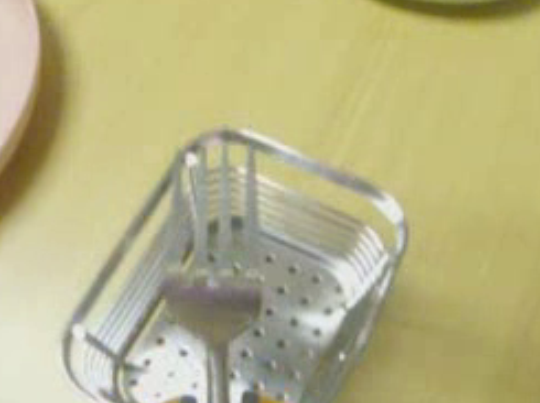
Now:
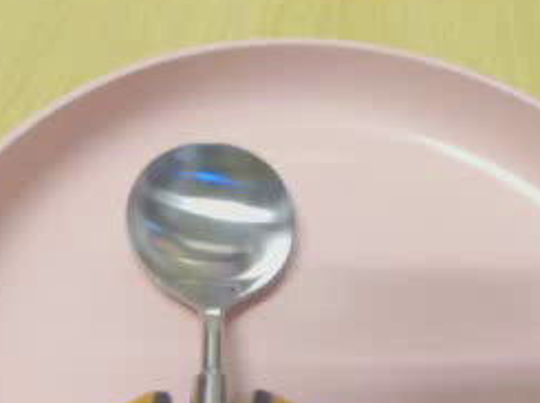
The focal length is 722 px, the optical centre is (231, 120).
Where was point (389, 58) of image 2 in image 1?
out of view
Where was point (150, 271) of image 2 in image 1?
out of view
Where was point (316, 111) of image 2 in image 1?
out of view
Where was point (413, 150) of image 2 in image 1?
out of view
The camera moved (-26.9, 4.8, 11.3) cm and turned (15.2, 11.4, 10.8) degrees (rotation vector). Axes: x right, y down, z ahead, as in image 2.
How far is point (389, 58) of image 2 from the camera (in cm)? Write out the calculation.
In image 1: out of view, so can't triangulate
Estimated depth ~ 22.1 cm
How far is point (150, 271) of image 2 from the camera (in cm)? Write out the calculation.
In image 1: out of view, so can't triangulate
Estimated depth ~ 17.8 cm
